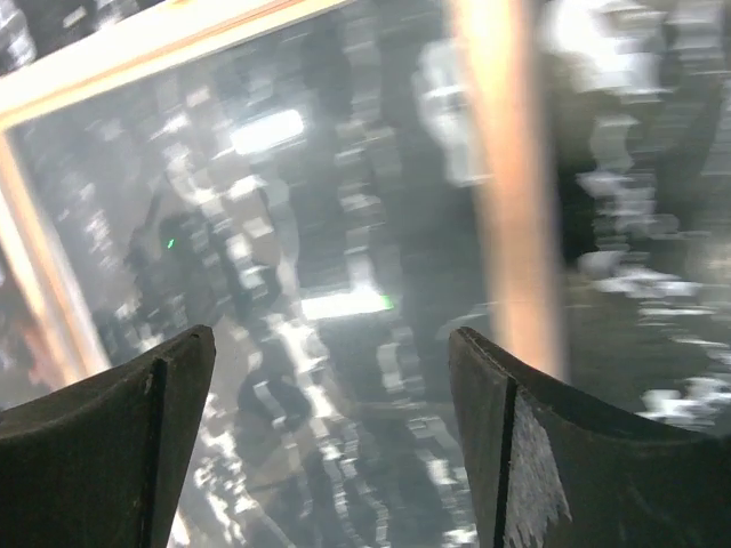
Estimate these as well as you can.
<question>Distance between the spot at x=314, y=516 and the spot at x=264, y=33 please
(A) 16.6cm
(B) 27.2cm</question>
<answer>(B) 27.2cm</answer>
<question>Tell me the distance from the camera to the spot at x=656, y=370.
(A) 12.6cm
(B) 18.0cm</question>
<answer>(B) 18.0cm</answer>
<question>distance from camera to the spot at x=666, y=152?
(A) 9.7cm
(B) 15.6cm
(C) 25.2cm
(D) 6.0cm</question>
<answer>(B) 15.6cm</answer>
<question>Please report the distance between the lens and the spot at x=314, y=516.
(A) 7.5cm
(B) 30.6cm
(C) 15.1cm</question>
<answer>(B) 30.6cm</answer>
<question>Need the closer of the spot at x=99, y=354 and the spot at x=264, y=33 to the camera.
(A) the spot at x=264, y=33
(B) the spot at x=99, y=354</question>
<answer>(A) the spot at x=264, y=33</answer>
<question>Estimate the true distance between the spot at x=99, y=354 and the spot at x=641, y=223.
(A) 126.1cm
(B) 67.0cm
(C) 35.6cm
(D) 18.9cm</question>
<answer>(C) 35.6cm</answer>
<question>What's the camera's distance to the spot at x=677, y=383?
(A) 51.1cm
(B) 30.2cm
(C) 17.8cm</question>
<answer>(C) 17.8cm</answer>
